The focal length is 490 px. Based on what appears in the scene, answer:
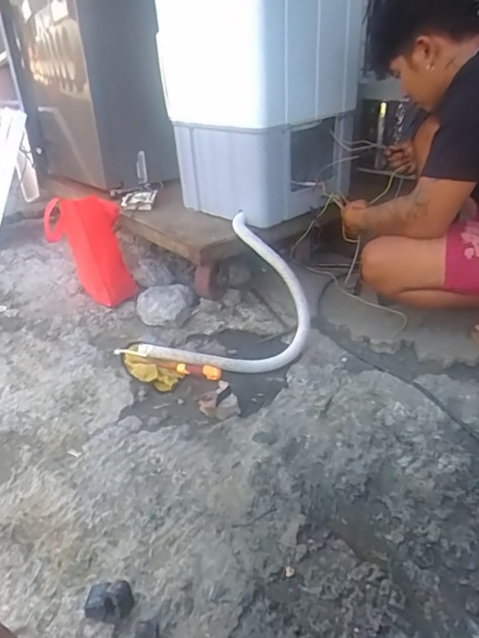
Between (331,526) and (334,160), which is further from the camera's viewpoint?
(334,160)

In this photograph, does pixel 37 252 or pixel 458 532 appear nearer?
pixel 458 532

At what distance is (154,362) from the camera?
1255 millimetres

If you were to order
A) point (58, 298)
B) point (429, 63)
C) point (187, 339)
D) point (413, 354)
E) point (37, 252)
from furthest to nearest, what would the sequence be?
point (37, 252), point (58, 298), point (187, 339), point (413, 354), point (429, 63)

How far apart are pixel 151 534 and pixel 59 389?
0.491 metres

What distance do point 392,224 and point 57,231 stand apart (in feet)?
3.315

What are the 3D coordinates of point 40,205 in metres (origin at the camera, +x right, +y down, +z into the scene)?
(-0.989, -0.563, 2.457)

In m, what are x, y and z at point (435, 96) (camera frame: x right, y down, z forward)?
(0.469, -0.531, 1.183)

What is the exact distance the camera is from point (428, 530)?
31.79 inches

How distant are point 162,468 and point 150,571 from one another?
0.216 metres

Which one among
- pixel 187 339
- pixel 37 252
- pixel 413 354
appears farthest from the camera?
pixel 37 252

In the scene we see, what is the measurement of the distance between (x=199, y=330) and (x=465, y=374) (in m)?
0.698

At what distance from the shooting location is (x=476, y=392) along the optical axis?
44.13 inches

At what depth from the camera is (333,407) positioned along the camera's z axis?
1.095 m

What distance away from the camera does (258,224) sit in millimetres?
1471

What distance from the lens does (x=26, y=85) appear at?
2.083 meters

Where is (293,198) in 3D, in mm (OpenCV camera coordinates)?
(161, -359, 1469)

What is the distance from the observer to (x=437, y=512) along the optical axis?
83.9 cm

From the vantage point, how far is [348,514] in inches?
34.35

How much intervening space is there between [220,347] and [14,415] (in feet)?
1.767

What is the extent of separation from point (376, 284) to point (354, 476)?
18.21 inches

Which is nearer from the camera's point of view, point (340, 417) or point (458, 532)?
point (458, 532)

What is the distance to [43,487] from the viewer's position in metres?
0.931
